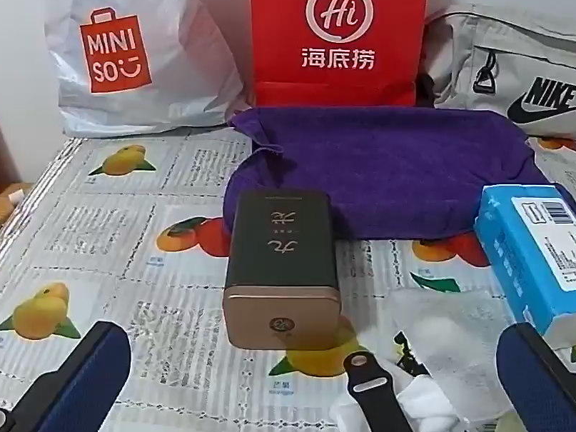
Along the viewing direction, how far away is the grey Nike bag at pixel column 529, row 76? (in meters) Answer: Around 0.557 meters.
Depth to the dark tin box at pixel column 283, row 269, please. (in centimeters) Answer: Around 30.1 centimeters.
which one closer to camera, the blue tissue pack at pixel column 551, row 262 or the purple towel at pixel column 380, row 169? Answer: The blue tissue pack.
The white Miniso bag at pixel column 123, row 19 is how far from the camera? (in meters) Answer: Around 0.432 meters.
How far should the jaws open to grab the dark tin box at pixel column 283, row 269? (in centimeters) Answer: Around 7.7 centimeters.
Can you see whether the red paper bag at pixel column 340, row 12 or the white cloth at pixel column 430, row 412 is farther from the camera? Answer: The red paper bag.
